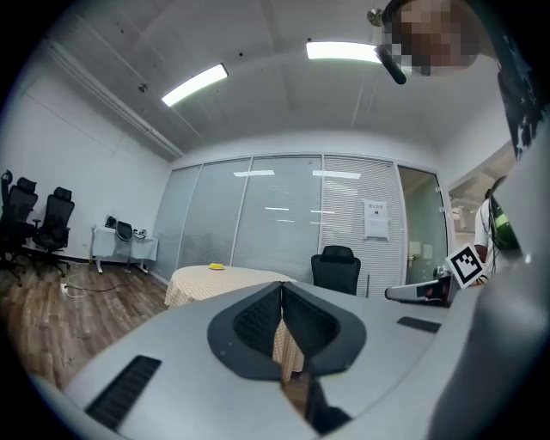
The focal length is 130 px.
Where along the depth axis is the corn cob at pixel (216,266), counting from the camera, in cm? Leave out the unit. 109.6
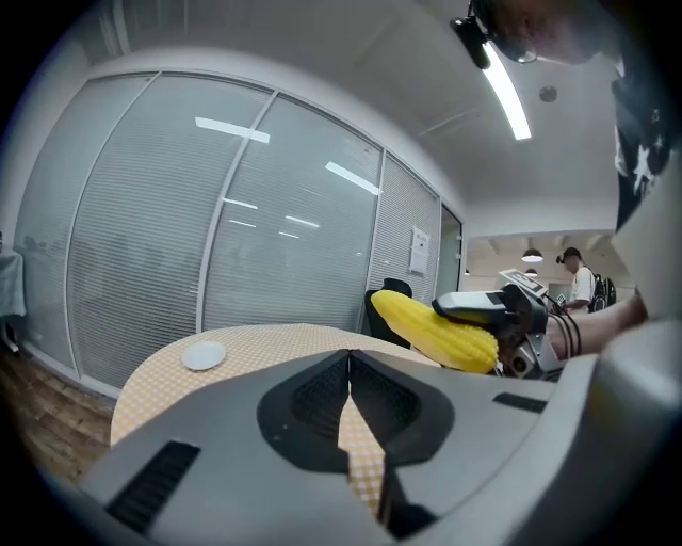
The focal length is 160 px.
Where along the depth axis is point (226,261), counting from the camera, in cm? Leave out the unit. 76.1
